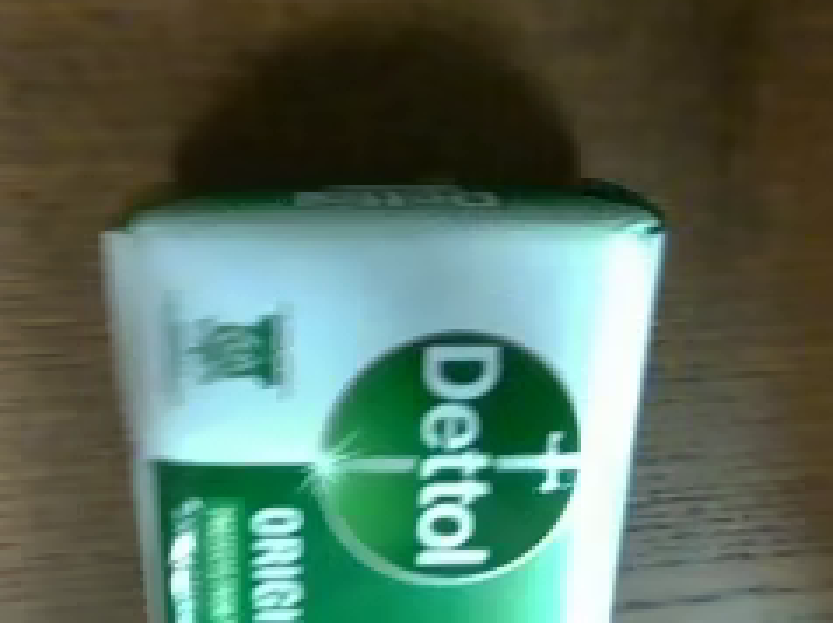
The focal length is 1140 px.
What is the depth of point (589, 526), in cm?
12.1
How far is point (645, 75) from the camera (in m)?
0.132
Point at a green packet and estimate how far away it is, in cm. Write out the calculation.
Position in the image: (383, 337)
Edge pixels: (146, 560), (620, 524)
Span in pixels = sqrt((620 - 146)^2 + (560 - 524)^2) = 475 px
Real span: about 5.1 cm
Distance = focal length * real span / span in pixels = 1140 * 5.1 / 475 = 12.2 cm
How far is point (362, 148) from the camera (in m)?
0.133
